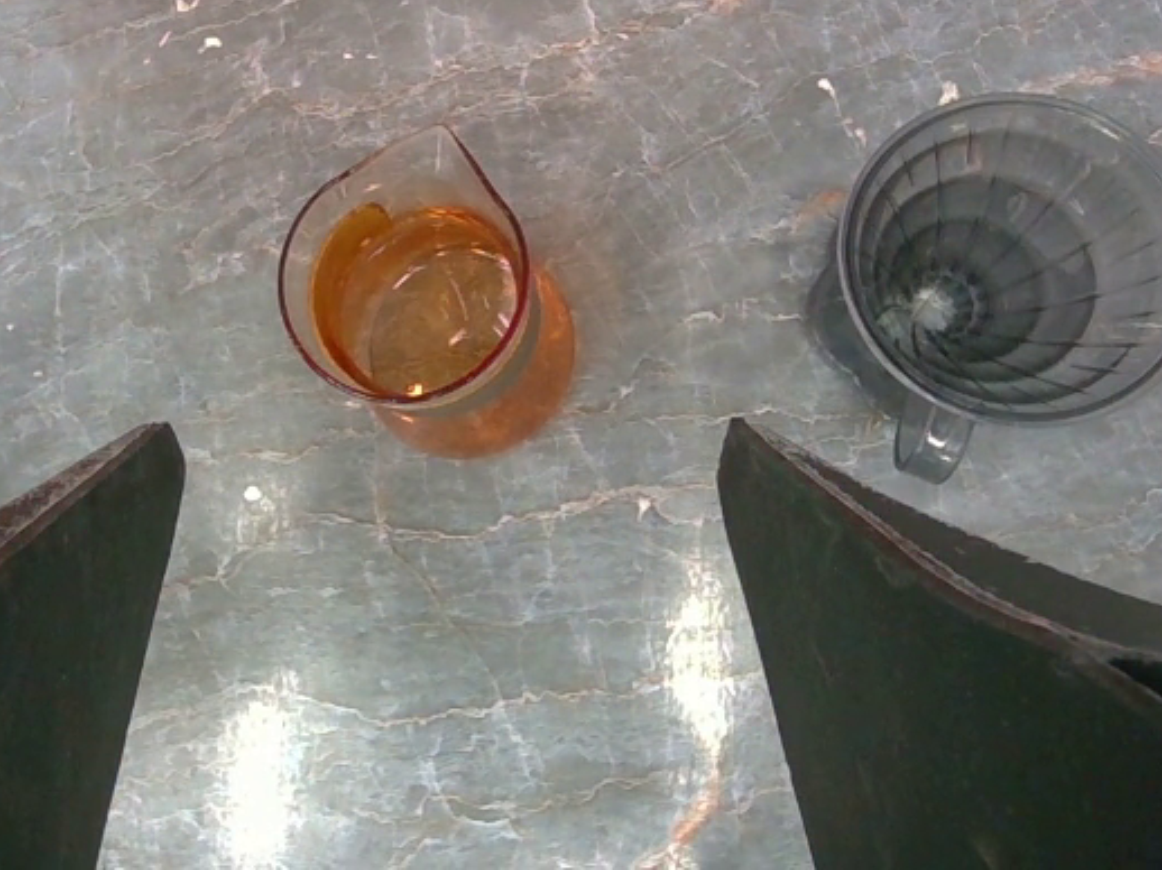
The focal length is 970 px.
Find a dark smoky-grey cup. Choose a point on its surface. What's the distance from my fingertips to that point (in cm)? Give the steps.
Where the fingertips would meet: at (447, 448), depth: about 14.9 cm
Dark smoky-grey cup: at (1017, 254), depth: about 34.0 cm
Forward = object depth - fingertip depth = 34.0 - 14.9 = 19.1 cm
Right of the fingertips: about 19.9 cm
Down from the fingertips: about -4.6 cm
Straight-line distance = sqrt(forward^2 + right^2 + down^2) = sqrt(19.1^2 + 19.9^2 + (-4.6)^2) = 28.0 cm
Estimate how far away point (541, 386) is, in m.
0.37
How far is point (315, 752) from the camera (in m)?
0.38
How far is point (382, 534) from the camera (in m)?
0.39
